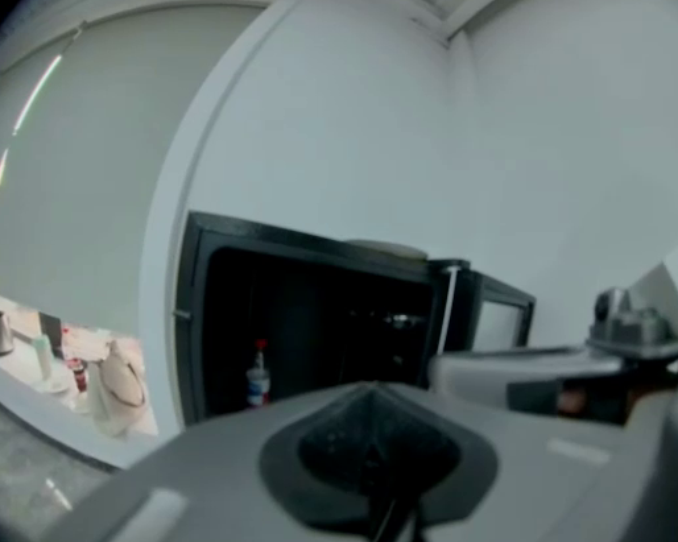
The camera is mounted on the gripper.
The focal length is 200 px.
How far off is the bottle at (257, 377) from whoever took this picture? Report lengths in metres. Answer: Its depth is about 0.447 meters.
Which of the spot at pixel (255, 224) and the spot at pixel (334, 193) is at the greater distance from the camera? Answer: It would be the spot at pixel (334, 193).
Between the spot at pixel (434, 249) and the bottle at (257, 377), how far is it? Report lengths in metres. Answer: ~0.722 meters
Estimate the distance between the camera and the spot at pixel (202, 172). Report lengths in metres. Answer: Somewhere near 0.525 meters.
